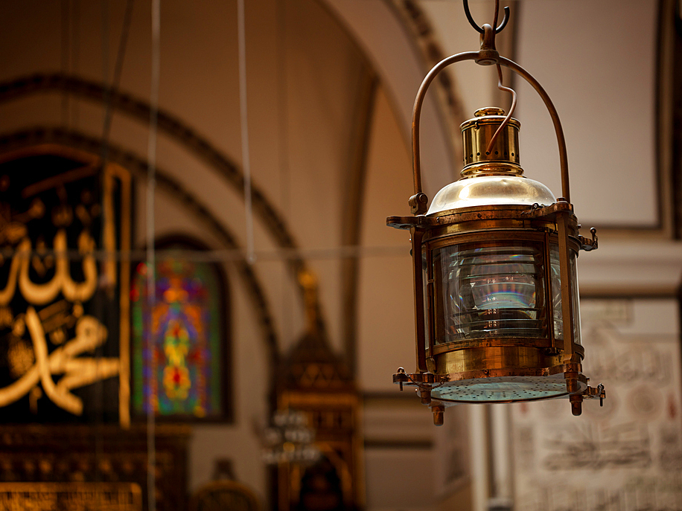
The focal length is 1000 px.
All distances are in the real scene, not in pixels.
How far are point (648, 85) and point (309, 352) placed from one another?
4622mm

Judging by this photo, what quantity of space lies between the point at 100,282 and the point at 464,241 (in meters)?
8.03

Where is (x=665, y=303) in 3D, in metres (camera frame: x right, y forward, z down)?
(1.76, 5.48, 0.26)

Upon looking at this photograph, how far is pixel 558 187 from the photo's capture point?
530 centimetres

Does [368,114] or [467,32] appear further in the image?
[368,114]

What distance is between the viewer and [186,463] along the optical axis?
888cm

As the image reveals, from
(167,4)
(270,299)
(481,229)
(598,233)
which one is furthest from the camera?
(270,299)

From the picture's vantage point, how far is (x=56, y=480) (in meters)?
8.66

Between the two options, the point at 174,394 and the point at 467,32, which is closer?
the point at 467,32

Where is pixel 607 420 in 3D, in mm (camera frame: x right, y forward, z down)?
(1396, 5278, 867)

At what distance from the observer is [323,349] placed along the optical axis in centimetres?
922

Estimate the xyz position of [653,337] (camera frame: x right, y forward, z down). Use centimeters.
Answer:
(169, 544, 44)

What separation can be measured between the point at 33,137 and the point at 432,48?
4807 mm

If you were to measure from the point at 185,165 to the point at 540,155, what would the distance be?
4.62m

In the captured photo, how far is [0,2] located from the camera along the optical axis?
7.96 m

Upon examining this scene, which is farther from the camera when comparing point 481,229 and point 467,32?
point 467,32

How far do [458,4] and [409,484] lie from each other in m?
4.81

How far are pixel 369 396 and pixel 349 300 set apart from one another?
2.95 ft

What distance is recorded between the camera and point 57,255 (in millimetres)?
7975

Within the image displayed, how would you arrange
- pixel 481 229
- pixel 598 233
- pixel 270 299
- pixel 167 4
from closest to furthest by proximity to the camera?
pixel 481 229 → pixel 598 233 → pixel 167 4 → pixel 270 299

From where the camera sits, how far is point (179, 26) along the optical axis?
818 centimetres

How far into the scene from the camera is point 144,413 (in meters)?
9.11

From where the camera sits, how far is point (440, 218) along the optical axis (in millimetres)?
1660
